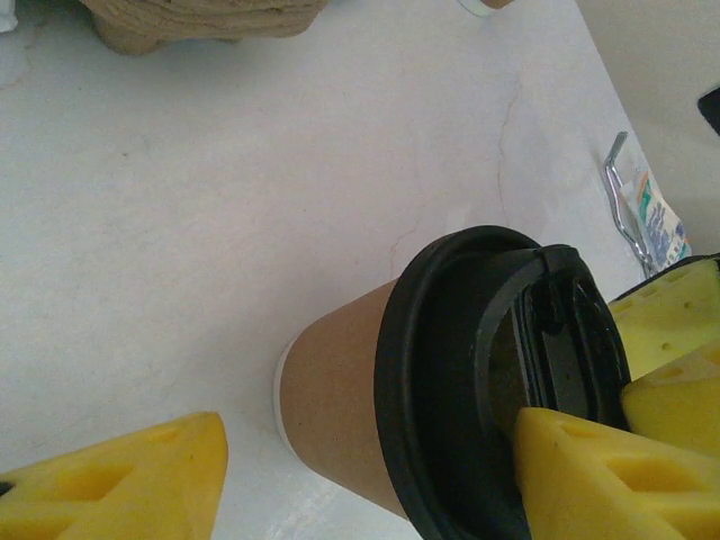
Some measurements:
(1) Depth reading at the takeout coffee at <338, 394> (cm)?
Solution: roughly 12.3 centimeters
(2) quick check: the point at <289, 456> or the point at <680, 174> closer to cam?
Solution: the point at <289, 456>
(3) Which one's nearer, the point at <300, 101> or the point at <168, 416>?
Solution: the point at <168, 416>
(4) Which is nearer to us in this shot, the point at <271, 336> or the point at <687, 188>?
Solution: the point at <271, 336>
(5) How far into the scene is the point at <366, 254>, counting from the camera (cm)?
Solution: roughly 21.6 centimeters
